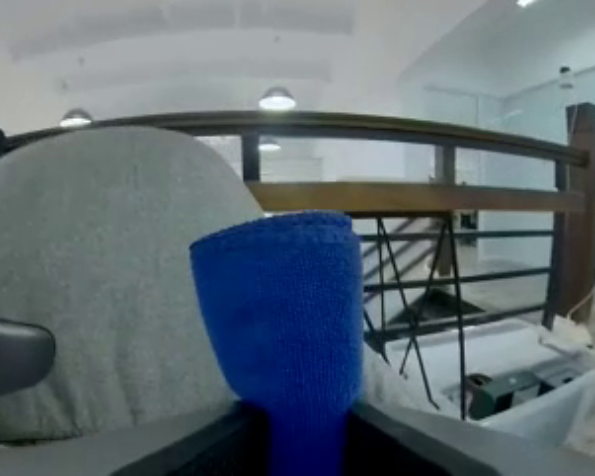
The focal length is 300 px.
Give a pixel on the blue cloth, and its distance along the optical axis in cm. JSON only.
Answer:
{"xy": [287, 386], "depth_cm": 8.6}

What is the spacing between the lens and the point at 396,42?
111.83 inches

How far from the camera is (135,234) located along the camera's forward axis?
20.3 cm

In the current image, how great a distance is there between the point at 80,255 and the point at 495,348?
1.40m

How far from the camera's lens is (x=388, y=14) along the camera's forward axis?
285.7 centimetres

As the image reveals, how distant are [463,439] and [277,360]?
57 millimetres

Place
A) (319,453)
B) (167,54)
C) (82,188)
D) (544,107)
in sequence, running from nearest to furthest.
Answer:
(319,453) < (82,188) < (544,107) < (167,54)

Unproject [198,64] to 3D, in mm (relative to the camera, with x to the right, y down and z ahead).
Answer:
(-1649, -2909, 4539)

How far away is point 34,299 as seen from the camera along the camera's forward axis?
0.629ft

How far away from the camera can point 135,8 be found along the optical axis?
322.7cm

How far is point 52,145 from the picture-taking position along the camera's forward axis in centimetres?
21.6

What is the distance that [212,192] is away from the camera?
0.665ft

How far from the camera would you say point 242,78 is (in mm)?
5007

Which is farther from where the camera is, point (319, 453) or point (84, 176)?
point (84, 176)

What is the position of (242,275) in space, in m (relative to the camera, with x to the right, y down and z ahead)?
(-0.017, 0.012, 0.093)

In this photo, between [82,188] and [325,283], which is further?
[82,188]

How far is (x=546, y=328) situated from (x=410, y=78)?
113.87 inches

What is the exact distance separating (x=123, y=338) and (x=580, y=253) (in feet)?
5.99
